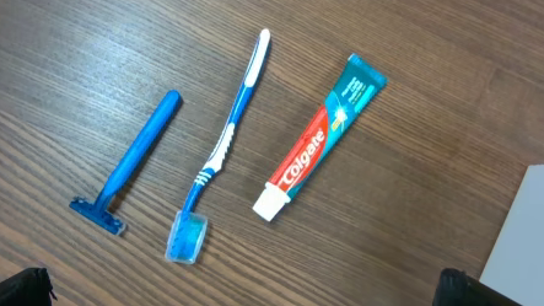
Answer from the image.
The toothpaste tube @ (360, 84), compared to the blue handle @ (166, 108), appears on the right side in the image.
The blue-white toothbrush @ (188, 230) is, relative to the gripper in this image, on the left.
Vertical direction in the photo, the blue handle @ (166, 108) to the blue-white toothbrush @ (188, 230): down.
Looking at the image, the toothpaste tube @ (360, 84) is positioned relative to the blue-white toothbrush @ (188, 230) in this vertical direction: up.
